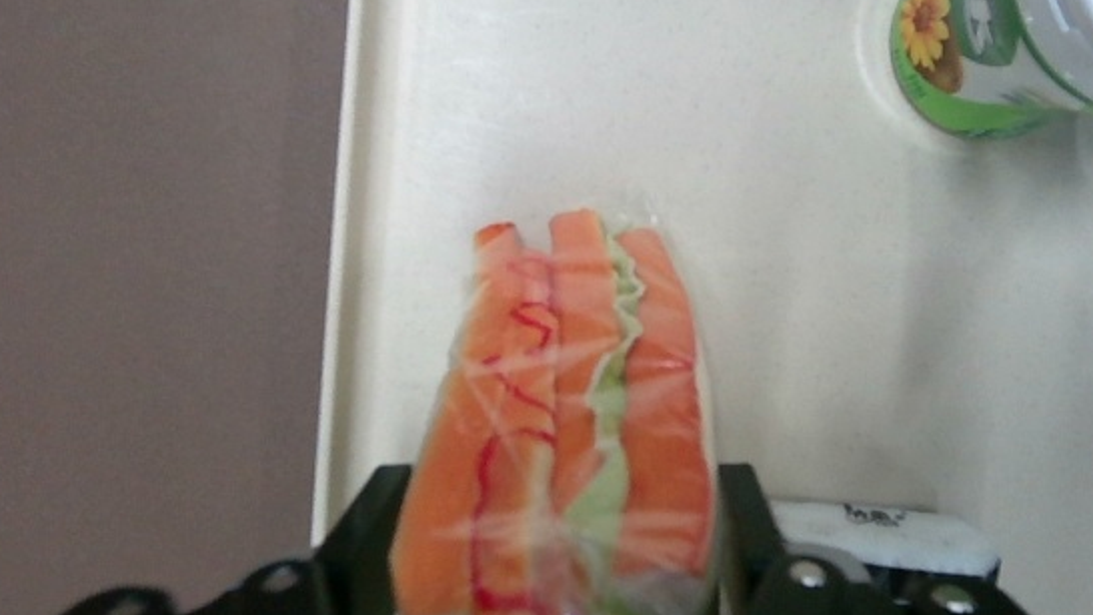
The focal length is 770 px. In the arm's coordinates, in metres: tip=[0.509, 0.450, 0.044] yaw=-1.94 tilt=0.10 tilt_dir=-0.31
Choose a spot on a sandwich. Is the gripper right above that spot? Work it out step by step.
Sandwich: pixel (569, 405)
Going straight down, the gripper lands at: (570, 490)
Gap right in the picture ~ 0.001 m
Gap up in the picture ~ 0.024 m
Picture right, in the arm's axes = (cos(yaw), sin(yaw)) = (cos(-1.94), sin(-1.94)) = (-0.361, -0.933)
Picture up, in the arm's axes = (-sin(yaw), cos(yaw)) = (0.933, -0.361)
Move = gap right * picture right + gap up * picture up = 0.001 * (-0.361, -0.933) + 0.024 * (0.933, -0.361) = (0.022, -0.010) m
Target = tip + move = (0.509, 0.450) + (0.022, -0.010) = (0.531, 0.440) m
Distance to move = sqrt(0.022**2 + (-0.010)**2) = 0.024 m
Lined up (within 0.02 m)? 0.024 >= 0.02, so no
